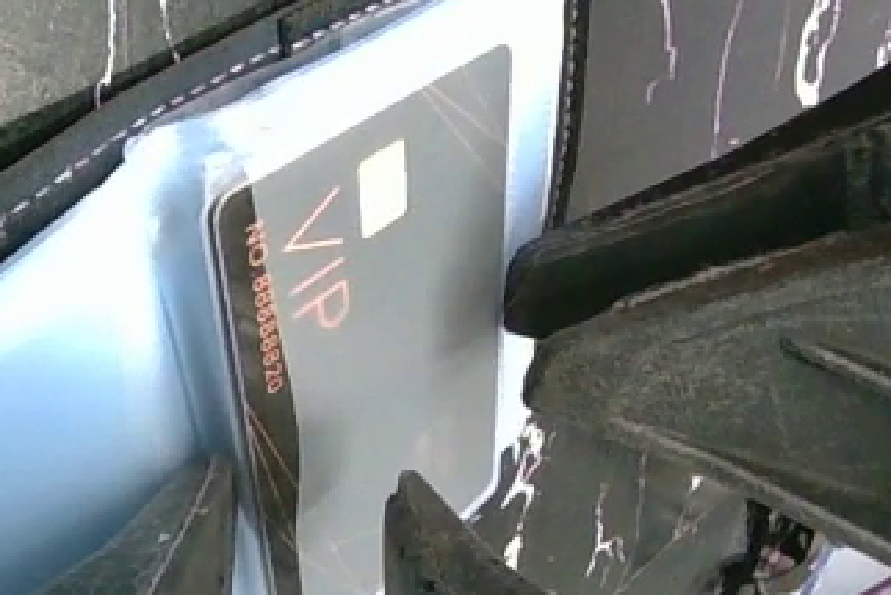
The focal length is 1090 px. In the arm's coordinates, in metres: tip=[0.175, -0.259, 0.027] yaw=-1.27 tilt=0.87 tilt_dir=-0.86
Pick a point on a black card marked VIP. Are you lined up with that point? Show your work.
Black card marked VIP: pixel (383, 322)
Spot straight below the gripper: (293, 486)
Offset right in the image ≈ 0.017 m
Offset up in the image ≈ 0.019 m
Image right, in the arm's axes = (cos(yaw), sin(yaw)) = (cos(-1.27), sin(-1.27)) = (0.296, -0.955)
Image up, in the arm's axes = (-sin(yaw), cos(yaw)) = (0.955, 0.296)
Move = offset right × image right + offset up × image up = 0.017 × (0.296, -0.955) + 0.019 × (0.955, 0.296) = (0.023, -0.011) m
New position = tip + move = (0.175, -0.259) + (0.023, -0.011) = (0.198, -0.270) m
Length of the move = √(0.023² + (-0.011)²) = 0.025 m
Lined up (within 0.02 m)? 0.025 ≥ 0.02, so no
